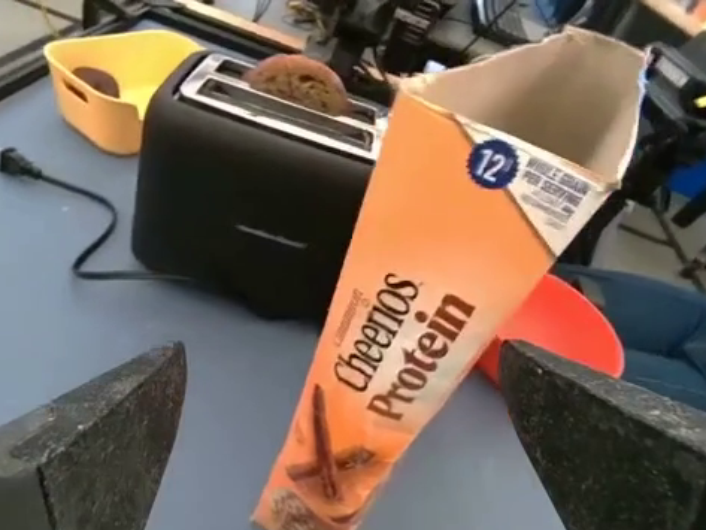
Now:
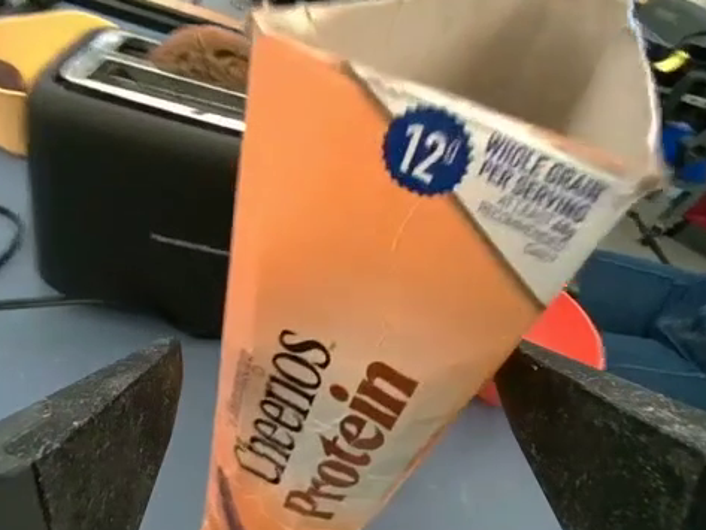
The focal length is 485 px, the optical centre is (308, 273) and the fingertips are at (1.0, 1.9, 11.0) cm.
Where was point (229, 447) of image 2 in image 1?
[329, 365]
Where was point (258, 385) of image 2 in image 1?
[363, 314]
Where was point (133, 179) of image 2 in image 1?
[227, 178]
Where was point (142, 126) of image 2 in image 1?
[239, 135]
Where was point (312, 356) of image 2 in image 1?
[406, 291]
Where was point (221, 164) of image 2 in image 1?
[299, 169]
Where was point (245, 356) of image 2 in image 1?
[357, 292]
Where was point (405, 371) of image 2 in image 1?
[467, 299]
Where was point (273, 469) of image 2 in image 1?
[363, 379]
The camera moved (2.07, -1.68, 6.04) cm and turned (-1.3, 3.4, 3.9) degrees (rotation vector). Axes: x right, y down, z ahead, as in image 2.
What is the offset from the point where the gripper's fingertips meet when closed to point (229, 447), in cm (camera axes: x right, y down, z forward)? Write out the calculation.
Match in image 1: (329, 365)
Lens distortion: small
With the camera's turn undone = (329, 365) rotated by (1.3, -3.4, -3.9) degrees = (306, 353)
Parallax in y = 353 − 447 = -94 px
Pixels from centre = 353 − 273 = 80 px
Depth = (focal length × move down − pixels from centre × move ahead) ÷ parallax = (485 × (-1.68) − 80 × 6.04) ÷ (-94) = (-814.8 − 483.2) ÷ (-94) = -1298 ÷ (-94) = 13.8 cm
Right of the camera = (x − centre x) × depth ÷ focal length = (229 − 308) × 13.8 ÷ 485 = -2.2 cm
Down from the camera = (y − centre y) × depth ÷ focal length = (447 − 273) × 13.8 ÷ 485 = 5.0 cm
From the fingertips = (right, down, depth) − fingertips = (-2.2, 5.0, 13.8) − (1.0, 1.9, 11.0) = (-3.2, 3.1, 2.8) cm
Is that point where the fingertips would close? no
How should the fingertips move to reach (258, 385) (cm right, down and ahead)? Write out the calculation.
Match in image 1: (363, 314)
Lens distortion: small
With the camera's turn undone = (363, 314) rotated by (1.3, -3.4, -3.9) degrees = (336, 300)
Parallax in y = 300 − 385 = -85 px
Pixels from centre = 300 − 273 = 27 px
Depth = (focal length × move down − pixels from centre × move ahead) ÷ parallax = (485 × (-1.68) − 27 × 6.04) ÷ (-85) = (-814.8 − 163.08) ÷ (-85) = -977.88 ÷ (-85) = 11.5 cm
Right of the camera = (x − centre x) × depth ÷ focal length = (258 − 308) × 11.5 ÷ 485 = -1.2 cm
Down from the camera = (y − centre y) × depth ÷ focal length = (385 − 273) × 11.5 ÷ 485 = 2.7 cm
From the fingertips = (right, down, depth) − fingertips = (-1.2, 2.7, 11.5) − (1.0, 1.9, 11.0) = (-2.2, 0.8, 0.5) cm
Is that point where the fingertips would close? maybe
